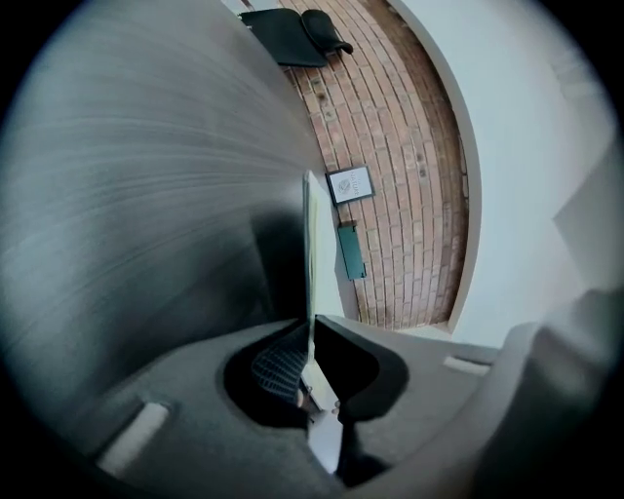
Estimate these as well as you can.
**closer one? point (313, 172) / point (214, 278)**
Point (214, 278).

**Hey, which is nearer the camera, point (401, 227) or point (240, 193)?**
Point (240, 193).

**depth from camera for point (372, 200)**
64cm.

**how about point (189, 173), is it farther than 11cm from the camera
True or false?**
False.

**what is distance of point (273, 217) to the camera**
15cm.

